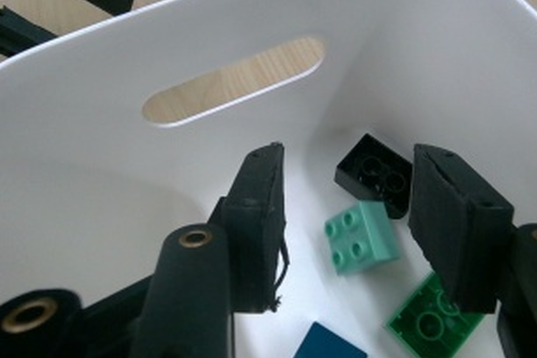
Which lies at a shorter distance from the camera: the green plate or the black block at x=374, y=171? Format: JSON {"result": "green plate"}
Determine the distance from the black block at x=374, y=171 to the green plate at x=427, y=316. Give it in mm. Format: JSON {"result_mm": 81}
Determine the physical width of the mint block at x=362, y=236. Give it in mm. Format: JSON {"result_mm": 36}
